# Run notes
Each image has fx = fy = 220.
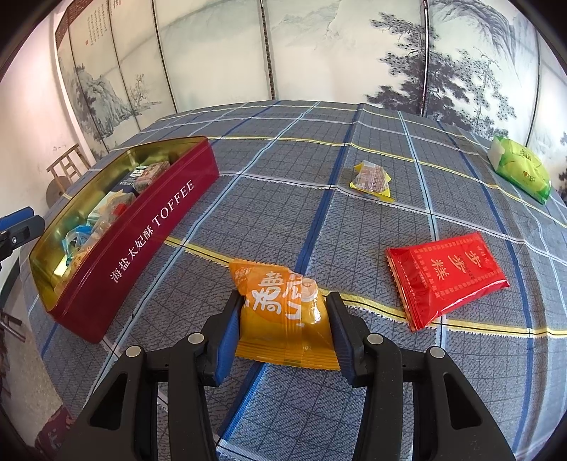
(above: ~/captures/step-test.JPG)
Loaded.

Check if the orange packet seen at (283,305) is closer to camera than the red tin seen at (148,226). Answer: Yep
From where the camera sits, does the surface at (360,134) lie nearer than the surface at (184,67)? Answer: Yep
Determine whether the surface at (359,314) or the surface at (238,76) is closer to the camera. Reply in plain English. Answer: The surface at (359,314) is closest.
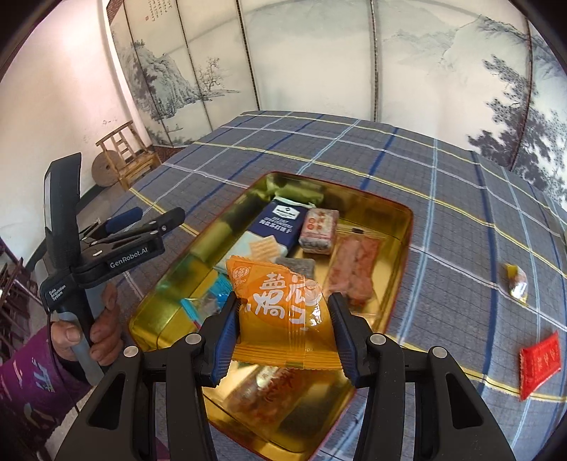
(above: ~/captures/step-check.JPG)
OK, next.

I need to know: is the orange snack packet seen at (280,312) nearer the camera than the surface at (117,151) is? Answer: Yep
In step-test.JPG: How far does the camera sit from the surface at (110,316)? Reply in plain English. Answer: Depth: 12.6 centimetres.
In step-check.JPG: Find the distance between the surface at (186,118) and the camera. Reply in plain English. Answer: Close to 119.7 centimetres.
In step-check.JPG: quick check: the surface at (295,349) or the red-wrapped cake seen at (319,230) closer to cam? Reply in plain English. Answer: Pretty sure it's the surface at (295,349).
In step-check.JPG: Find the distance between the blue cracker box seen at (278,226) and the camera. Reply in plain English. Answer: Its depth is about 23.7 centimetres.
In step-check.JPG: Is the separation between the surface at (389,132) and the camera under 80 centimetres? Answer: Yep
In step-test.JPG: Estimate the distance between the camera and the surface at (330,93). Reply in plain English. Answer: That's 57.1 centimetres.
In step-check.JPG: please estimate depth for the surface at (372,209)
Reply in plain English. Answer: Its depth is about 21.8 centimetres.
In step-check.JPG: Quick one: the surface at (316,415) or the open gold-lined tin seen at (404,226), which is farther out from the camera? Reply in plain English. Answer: The open gold-lined tin seen at (404,226), I'd say.
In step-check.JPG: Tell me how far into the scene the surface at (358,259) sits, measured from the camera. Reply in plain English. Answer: About 19.0 centimetres.
